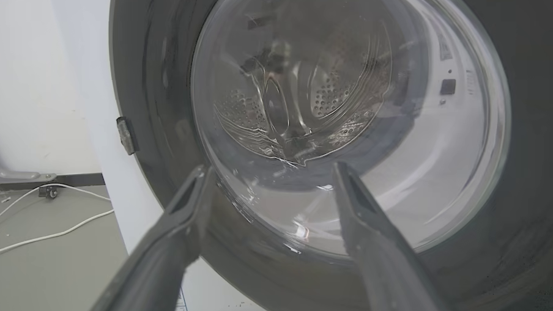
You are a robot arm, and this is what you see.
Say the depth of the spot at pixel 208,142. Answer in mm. Roughly 440 millimeters.
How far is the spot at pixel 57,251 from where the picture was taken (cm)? Roughly 81.9 centimeters.
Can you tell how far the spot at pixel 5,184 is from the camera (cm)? Roughly 104.0 centimeters.
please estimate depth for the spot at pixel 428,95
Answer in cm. Roughly 43.9 centimeters.
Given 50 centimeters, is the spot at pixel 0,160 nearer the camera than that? No.
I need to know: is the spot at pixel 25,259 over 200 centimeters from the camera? No.
